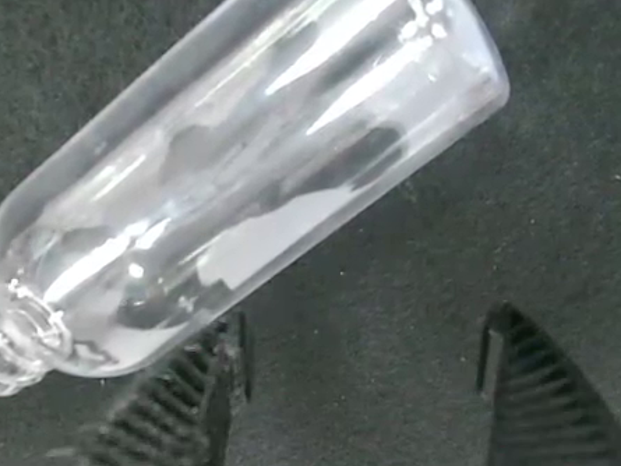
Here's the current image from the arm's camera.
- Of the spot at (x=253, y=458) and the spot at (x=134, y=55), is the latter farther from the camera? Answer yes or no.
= no
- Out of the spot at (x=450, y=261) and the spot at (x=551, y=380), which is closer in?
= spot at (x=551, y=380)
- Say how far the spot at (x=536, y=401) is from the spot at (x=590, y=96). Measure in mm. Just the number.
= 66
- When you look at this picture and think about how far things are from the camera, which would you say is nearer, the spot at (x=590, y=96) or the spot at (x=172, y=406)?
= spot at (x=172, y=406)
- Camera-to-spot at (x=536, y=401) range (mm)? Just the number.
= 102
